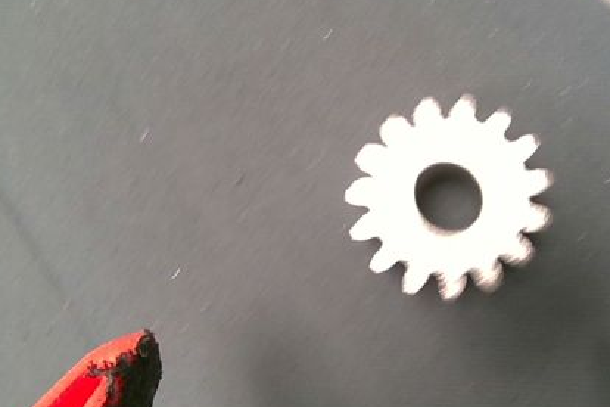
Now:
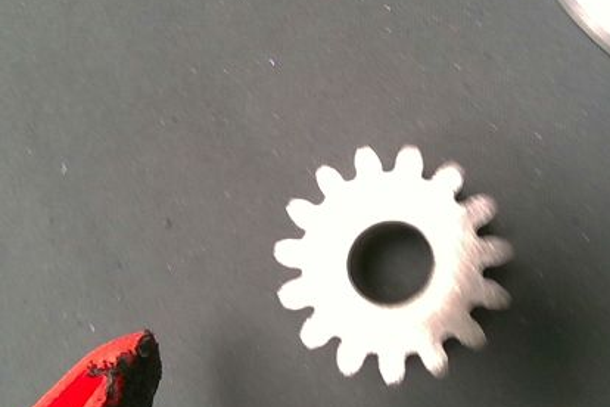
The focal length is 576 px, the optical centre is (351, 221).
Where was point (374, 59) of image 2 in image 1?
[419, 29]
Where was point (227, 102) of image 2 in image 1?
[289, 71]
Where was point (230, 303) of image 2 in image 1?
[299, 246]
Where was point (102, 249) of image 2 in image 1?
[182, 204]
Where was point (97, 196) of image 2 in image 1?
[176, 158]
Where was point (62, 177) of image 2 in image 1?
[143, 142]
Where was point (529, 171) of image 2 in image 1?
[558, 122]
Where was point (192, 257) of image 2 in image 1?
[263, 207]
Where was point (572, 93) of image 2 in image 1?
[593, 53]
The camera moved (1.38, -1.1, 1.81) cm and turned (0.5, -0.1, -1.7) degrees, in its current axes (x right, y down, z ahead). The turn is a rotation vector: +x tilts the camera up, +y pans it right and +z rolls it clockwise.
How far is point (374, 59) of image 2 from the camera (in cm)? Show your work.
Same point in image 1: (419, 29)
Lens distortion: small
Without the rotation = (419, 29) rotated by (-0.5, 0.1, 1.7) degrees = (425, 37)
Shift in x = 425 - 374 = 51 px
Pixels from centre = 425 - 351 = 74 px
Depth = (focal length · move right - pixels from centre · move ahead) / shift = (576 · 1.38 - 74 · 1.81) / 51 = (794.88 - 133.94) / 51 = 660.94 / 51 = 13.0 cm
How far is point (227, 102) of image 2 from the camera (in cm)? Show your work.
Same point in image 1: (289, 71)
Lens distortion: small
Without the rotation = (289, 71) rotated by (-0.5, 0.1, 1.7) degrees = (295, 75)
Shift in x = 295 - 227 = 68 px
Pixels from centre = 295 - 351 = -56 px
Depth = (focal length · move right - pixels from centre · move ahead) / shift = (576 · 1.38 - (-56) · 1.81) / 68 = (794.88 - (-101.36)) / 68 = 896.24 / 68 = 13.2 cm
